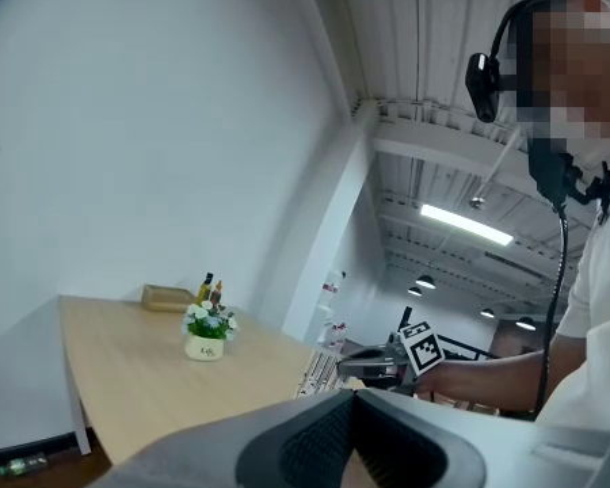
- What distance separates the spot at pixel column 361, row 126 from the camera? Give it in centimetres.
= 175.2
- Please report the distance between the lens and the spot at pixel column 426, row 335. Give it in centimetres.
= 29.3
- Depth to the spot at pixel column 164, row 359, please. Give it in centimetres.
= 49.7
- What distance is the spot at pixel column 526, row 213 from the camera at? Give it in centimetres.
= 178.5
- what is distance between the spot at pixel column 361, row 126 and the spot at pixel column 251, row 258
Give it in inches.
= 58.2
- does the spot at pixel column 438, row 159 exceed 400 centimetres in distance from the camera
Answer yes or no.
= No.
